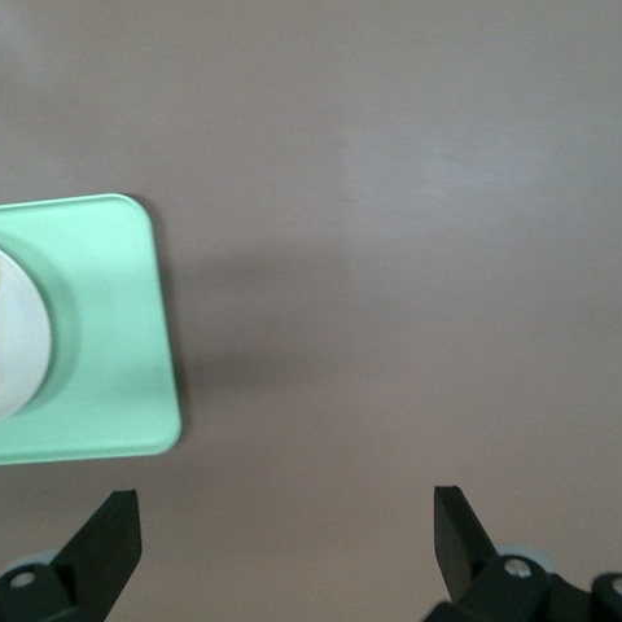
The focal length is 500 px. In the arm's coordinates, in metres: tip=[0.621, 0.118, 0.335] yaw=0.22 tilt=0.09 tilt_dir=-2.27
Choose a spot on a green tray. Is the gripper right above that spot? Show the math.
Green tray: pixel (105, 402)
Spot straight below the gripper: (330, 316)
Offset right in the image ≈ -0.232 m
Offset up in the image ≈ -0.090 m
Image right, in the arm's axes = (cos(yaw), sin(yaw)) = (cos(0.22), sin(0.22)) = (0.976, 0.218)
Image up, in the arm's axes = (-sin(yaw), cos(yaw)) = (-0.218, 0.976)
Move = offset right · image right + offset up · image up = -0.232 · (0.976, 0.218) + (-0.090) · (-0.218, 0.976) = (-0.207, -0.138) m
Goal = tip + move = (0.621, 0.118) + (-0.207, -0.138) = (0.414, -0.020) m
Length of the move = √((-0.207)² + (-0.138)²) = 0.249 m
Lined up (within 0.02 m)? 0.249 ≥ 0.02, so no
